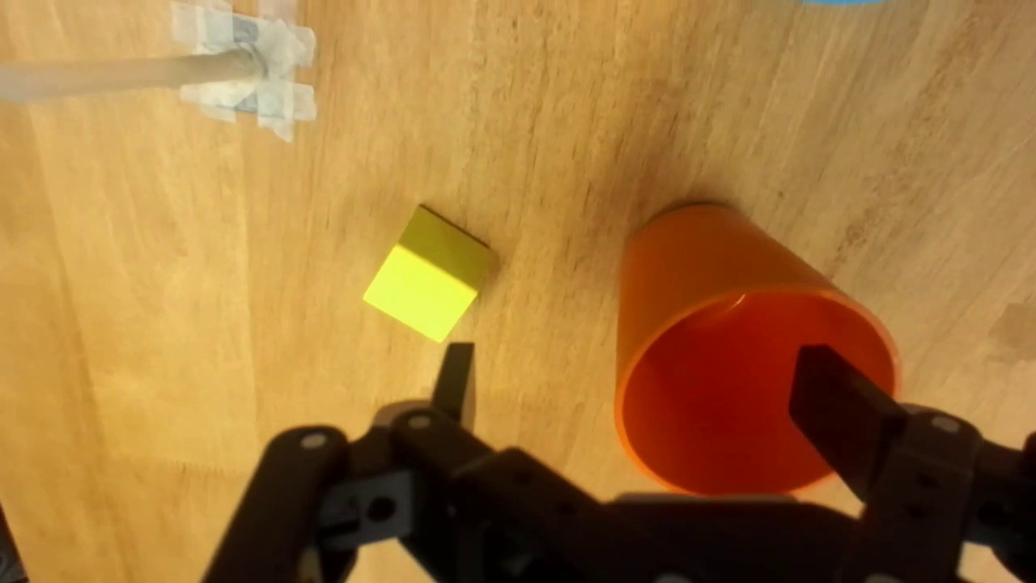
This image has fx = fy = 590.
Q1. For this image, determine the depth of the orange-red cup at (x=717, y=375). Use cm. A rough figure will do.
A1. 22

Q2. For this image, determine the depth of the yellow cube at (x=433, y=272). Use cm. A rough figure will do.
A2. 21

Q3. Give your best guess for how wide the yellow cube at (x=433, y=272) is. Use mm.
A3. 34

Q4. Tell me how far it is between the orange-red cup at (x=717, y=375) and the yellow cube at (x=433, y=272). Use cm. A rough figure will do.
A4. 11

